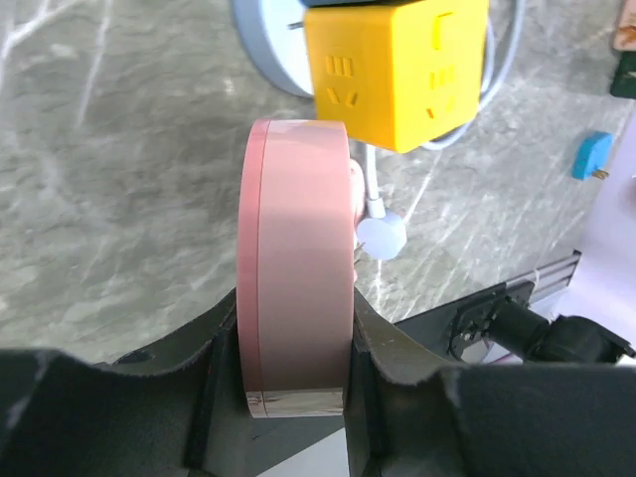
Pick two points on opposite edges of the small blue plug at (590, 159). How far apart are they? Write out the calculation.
True size ≈ 6.6 cm
Edge pixels: (584, 179), (600, 131)
Apparent size = √((600 − 584)² + (179 − 131)²) = 51 px
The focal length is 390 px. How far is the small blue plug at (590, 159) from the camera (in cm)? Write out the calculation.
Depth = focal length × true size / apparent size = 390 × 6.6 / 51 = 50.5 cm
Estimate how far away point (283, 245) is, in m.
0.10
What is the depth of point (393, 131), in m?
0.17
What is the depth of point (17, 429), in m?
0.03
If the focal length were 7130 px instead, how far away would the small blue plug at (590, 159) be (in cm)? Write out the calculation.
Depth = focal length × true size / apparent size = 7130 × 6.6 / 51 = 922.7 cm
